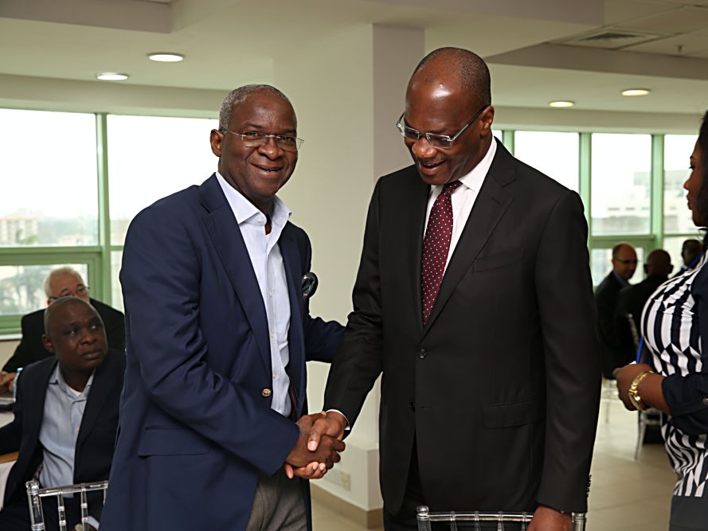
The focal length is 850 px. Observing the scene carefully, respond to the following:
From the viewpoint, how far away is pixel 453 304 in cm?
192

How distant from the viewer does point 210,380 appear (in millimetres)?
1866

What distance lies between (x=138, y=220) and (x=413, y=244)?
64 centimetres

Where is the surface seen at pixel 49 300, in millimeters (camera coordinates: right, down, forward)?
(-1829, 211, 5108)

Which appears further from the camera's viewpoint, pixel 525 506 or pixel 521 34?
pixel 521 34

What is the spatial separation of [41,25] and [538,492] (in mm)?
3556

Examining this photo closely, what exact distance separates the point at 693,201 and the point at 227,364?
117 cm

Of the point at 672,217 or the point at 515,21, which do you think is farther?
the point at 672,217

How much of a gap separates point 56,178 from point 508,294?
609 cm

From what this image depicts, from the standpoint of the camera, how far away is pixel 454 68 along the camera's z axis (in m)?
1.87

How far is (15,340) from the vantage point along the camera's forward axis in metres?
6.61

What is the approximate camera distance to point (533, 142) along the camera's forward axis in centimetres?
950

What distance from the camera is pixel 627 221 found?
10.1 metres

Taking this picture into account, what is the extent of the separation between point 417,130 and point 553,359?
59 cm

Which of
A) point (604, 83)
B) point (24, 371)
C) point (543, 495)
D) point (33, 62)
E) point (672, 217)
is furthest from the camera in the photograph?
point (672, 217)

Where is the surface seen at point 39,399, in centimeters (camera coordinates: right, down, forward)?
(-115, 49, 310)

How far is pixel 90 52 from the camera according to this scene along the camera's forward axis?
16.6ft

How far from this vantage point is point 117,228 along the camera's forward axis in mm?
7447

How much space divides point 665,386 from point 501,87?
5.21 metres

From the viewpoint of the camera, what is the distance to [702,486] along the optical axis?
195 centimetres

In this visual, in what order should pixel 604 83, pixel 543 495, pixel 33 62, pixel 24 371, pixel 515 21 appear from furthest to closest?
pixel 604 83 → pixel 33 62 → pixel 515 21 → pixel 24 371 → pixel 543 495

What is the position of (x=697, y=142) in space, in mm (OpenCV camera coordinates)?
(838, -301, 2051)

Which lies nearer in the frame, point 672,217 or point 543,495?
point 543,495
